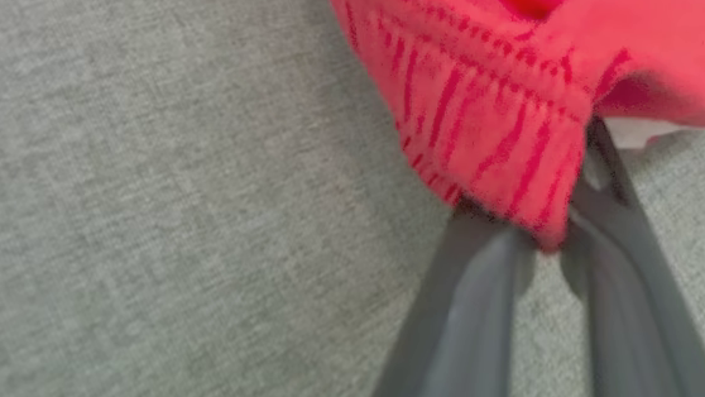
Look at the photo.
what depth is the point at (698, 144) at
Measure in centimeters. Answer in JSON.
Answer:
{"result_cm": 16.7}
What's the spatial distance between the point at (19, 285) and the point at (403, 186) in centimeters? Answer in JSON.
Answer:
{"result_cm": 6.9}
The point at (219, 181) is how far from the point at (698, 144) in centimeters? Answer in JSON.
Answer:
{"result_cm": 13.1}
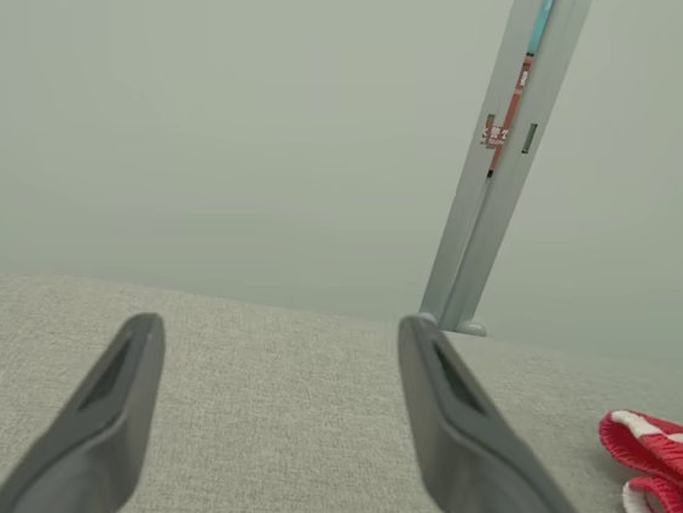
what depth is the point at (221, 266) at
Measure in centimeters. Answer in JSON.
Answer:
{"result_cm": 76.8}
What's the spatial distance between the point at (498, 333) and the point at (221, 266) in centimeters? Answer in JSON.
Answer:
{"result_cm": 38.7}
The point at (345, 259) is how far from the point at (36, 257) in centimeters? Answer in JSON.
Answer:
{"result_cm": 40.8}
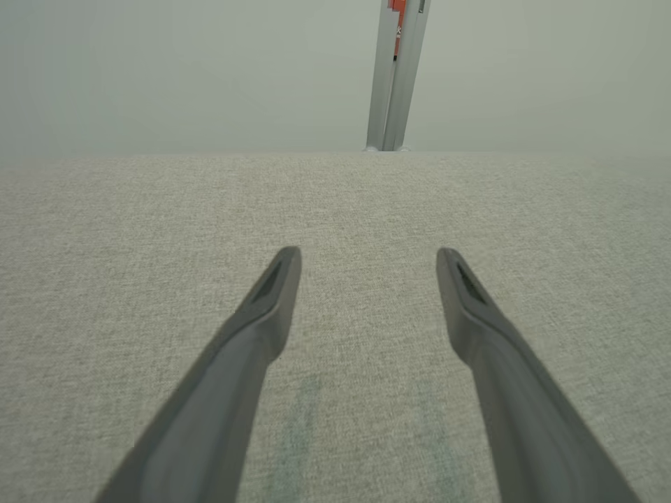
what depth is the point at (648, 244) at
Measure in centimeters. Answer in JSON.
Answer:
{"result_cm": 23.0}
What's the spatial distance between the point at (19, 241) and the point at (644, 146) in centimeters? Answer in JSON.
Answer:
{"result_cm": 109.6}
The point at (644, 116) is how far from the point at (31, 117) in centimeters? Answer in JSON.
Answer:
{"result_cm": 118.6}
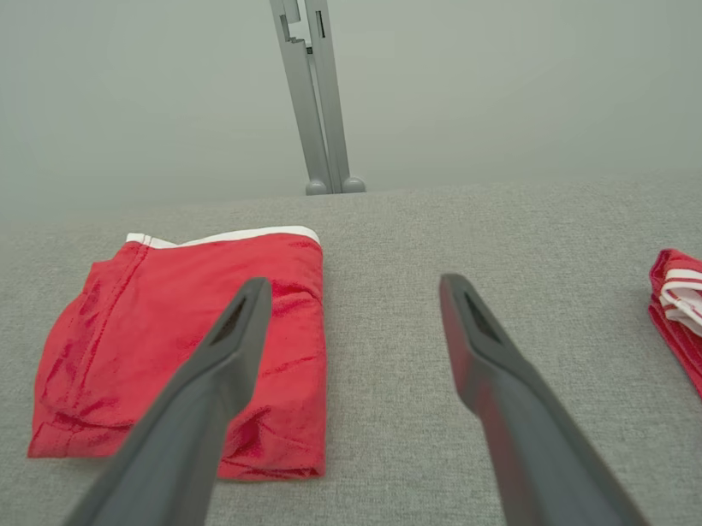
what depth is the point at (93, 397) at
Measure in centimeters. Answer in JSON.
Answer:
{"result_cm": 19.9}
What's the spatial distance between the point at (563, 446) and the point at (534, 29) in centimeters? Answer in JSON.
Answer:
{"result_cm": 66.0}
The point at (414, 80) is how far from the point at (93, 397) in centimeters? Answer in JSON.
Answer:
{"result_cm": 59.9}
